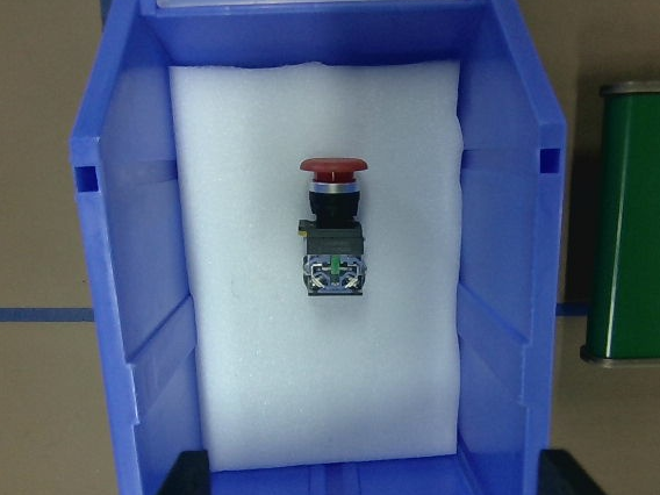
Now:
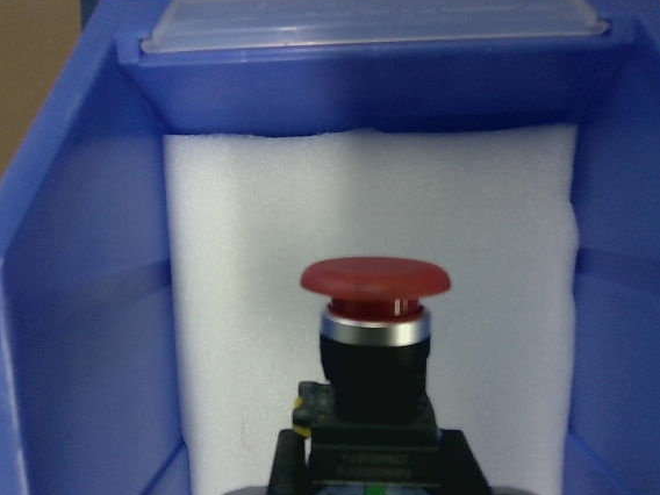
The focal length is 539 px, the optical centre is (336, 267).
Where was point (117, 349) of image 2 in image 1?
[150, 212]
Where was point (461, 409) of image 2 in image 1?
[384, 264]
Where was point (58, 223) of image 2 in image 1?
[118, 121]
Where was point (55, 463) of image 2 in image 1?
[125, 267]
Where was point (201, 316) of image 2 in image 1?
[200, 200]
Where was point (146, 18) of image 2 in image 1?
out of view
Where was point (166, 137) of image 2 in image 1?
[171, 68]
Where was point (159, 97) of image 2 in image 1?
[167, 39]
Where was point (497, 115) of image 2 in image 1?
[405, 53]
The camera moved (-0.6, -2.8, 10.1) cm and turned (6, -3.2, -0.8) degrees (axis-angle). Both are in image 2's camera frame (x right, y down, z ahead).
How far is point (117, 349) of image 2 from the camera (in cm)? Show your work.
In image 1: (150, 212)
Lens distortion: small
Without the rotation = (150, 212) rotated by (-6, 3.2, 0.8) degrees = (184, 267)
Parallax in y = 267 - 349 = -82 px
Pixels from centre = 267 - 267 = 0 px
Depth = (focal length × move down - pixels from centre × move ahead) / parallax = (539 × (-2.8) - 0 × 10.1) / (-82) = (-1509.2 - 0) / (-82) = -1509.2 / (-82) = 18.4 cm
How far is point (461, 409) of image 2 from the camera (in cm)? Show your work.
In image 1: (384, 264)
Lens distortion: small
Without the rotation = (384, 264) rotated by (-6, 3.2, 0.8) degrees = (415, 322)
Parallax in y = 322 - 409 = -87 px
Pixels from centre = 322 - 267 = 55 px
Depth = (focal length × move down - pixels from centre × move ahead) / parallax = (539 × (-2.8) - 55 × 10.1) / (-87) = (-1509.2 - 555.5) / (-87) = -2064.7 / (-87) = 23.7 cm
